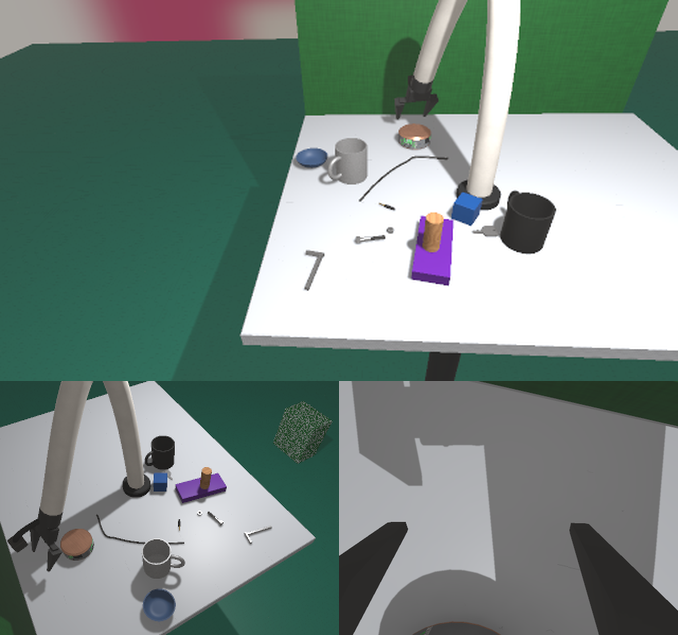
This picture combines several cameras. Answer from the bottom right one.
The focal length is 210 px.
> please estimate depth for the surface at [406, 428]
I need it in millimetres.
Roughly 106 mm from the viewpoint.
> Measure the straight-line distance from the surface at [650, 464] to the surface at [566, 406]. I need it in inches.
I'd say 2.1 in.
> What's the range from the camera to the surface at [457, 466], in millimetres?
It's roughly 108 mm from the lens.
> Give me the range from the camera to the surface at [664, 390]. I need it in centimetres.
Approximately 18.1 cm.
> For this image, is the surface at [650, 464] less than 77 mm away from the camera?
No.
